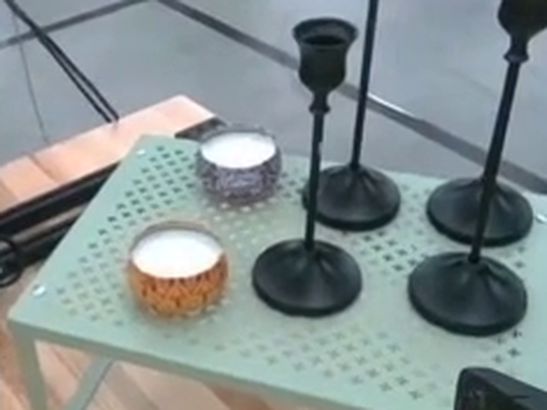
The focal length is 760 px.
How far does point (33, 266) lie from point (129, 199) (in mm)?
218

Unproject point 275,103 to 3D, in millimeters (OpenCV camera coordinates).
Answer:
(-3, -347, 2683)

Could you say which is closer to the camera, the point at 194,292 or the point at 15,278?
the point at 194,292

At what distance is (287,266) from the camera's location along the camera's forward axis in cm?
48.8

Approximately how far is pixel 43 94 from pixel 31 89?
6.4 cm

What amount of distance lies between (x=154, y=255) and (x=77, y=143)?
0.480 m

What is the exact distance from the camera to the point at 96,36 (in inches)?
121.09

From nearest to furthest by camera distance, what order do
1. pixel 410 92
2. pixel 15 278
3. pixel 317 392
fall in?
pixel 317 392 < pixel 15 278 < pixel 410 92

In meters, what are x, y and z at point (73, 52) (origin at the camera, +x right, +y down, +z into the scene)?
(-0.794, -0.603, 2.955)

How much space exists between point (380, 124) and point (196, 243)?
7.252 feet

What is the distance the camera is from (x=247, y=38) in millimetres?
3099

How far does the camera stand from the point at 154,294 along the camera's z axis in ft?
1.474

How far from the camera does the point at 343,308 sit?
1.550 ft

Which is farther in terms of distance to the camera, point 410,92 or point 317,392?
point 410,92

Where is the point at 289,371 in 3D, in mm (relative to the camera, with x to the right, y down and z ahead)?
(8, 95, 430)

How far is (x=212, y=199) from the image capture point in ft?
1.829

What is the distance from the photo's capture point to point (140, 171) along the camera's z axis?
584mm

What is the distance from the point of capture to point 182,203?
55.4cm

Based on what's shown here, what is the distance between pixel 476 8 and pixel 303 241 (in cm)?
313.9

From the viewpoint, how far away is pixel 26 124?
251.2cm

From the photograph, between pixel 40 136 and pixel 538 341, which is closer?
pixel 538 341

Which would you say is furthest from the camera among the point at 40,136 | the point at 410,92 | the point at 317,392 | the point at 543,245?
the point at 410,92

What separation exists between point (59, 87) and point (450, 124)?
137.1cm
